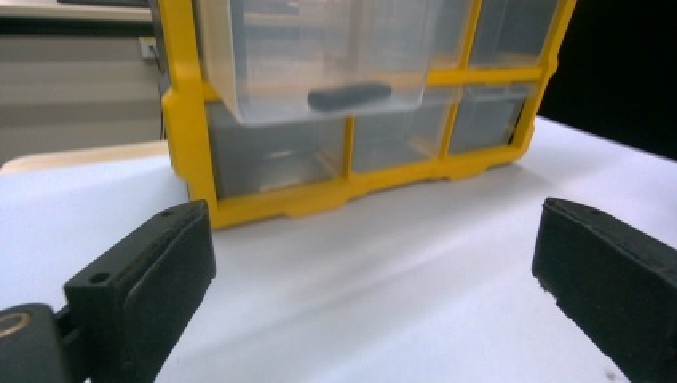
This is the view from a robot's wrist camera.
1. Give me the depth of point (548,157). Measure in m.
0.475 metres.
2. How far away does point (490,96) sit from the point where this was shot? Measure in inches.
14.1 inches.
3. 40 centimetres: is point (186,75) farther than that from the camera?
Nope.
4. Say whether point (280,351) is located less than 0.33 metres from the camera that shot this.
Yep.
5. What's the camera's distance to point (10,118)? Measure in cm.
109.8 centimetres.
